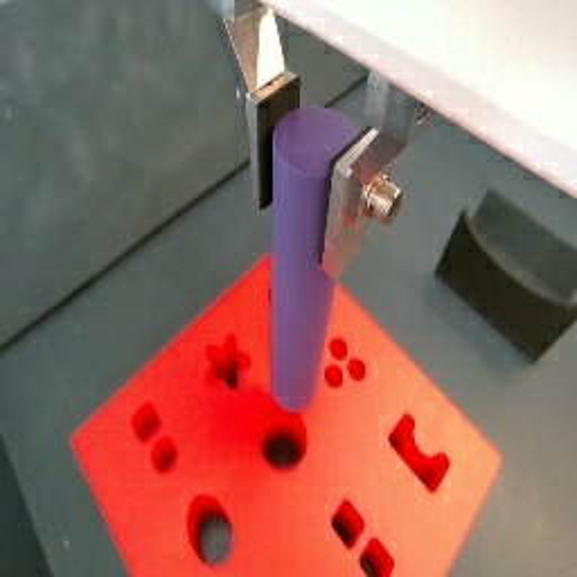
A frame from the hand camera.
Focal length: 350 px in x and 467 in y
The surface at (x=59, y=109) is 99 mm above the tabletop.
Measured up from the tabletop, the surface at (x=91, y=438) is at 49 mm.
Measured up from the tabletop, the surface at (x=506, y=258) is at 0 mm.
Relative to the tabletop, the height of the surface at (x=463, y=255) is 38 mm.
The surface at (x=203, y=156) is 29 mm above the tabletop.
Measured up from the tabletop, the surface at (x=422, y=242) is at 0 mm.
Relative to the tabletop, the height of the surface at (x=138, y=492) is 48 mm.
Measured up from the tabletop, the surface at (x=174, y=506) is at 49 mm.
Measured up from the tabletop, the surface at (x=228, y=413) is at 48 mm.
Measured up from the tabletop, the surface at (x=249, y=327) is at 49 mm.
